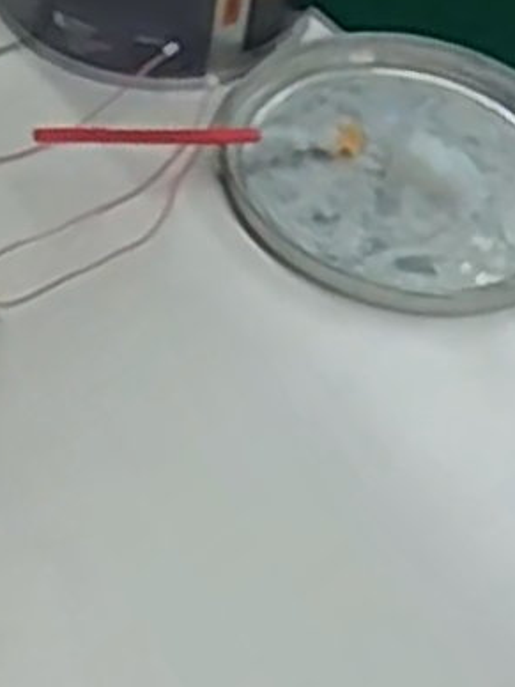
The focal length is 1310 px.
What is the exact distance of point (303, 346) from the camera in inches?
16.23

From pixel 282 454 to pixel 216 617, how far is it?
5.5 centimetres

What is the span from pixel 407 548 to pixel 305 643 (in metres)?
0.042

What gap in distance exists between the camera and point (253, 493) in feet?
1.245

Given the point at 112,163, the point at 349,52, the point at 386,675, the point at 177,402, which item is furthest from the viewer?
the point at 349,52

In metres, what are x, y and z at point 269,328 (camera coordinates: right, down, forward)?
(0.004, -0.005, 0.414)

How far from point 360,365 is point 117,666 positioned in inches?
4.85

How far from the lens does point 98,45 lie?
468mm

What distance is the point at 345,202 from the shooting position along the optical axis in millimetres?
453

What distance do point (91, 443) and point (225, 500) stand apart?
0.135ft

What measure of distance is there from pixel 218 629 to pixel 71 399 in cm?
7.9

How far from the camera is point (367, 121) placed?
1.590 ft

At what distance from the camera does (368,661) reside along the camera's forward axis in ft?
1.161

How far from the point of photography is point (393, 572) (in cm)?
37.1

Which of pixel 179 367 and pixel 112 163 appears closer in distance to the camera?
pixel 179 367

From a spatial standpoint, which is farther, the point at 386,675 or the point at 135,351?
the point at 135,351

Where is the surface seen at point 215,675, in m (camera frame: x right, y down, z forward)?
(-0.011, 0.083, 0.344)

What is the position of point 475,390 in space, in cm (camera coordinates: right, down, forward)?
(6.6, 1.3, 41.1)

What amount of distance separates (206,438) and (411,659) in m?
0.082

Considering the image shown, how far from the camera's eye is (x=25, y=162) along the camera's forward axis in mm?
440

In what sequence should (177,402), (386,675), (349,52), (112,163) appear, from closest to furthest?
1. (386,675)
2. (177,402)
3. (112,163)
4. (349,52)

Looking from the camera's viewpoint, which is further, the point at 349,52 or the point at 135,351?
the point at 349,52

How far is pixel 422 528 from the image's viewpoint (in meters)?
0.380
